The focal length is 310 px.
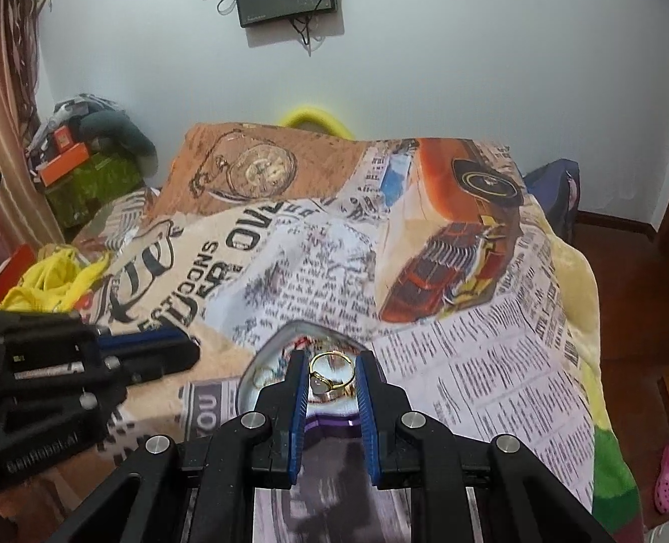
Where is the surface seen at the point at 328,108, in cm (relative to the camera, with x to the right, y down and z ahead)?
(-2.0, -70.6, 121.6)

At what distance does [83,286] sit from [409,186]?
661mm

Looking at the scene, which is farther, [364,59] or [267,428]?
[364,59]

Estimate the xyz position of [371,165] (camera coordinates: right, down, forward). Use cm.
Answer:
(8.0, -22.9, 64.2)

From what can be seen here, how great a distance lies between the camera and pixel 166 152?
1437 mm

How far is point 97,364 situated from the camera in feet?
0.34

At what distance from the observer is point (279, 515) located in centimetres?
14.1

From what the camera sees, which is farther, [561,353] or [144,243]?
[144,243]

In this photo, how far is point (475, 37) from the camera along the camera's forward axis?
882mm

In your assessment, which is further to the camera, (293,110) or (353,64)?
(293,110)

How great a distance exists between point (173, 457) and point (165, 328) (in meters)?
0.10

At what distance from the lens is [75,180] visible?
41.34 inches

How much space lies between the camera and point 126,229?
2.838 feet

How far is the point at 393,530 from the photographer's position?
12.7cm

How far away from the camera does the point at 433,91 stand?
1.09 m

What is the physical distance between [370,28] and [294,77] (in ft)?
1.27

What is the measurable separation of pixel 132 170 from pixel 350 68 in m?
1.27

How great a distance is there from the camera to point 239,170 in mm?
542

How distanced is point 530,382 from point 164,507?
0.791 feet

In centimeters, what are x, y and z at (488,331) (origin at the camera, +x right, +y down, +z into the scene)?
(13.0, 4.9, 23.6)

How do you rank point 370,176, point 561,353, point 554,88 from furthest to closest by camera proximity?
point 554,88
point 370,176
point 561,353

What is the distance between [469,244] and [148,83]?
1.67 m

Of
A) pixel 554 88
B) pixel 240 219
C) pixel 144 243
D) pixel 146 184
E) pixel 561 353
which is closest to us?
pixel 561 353
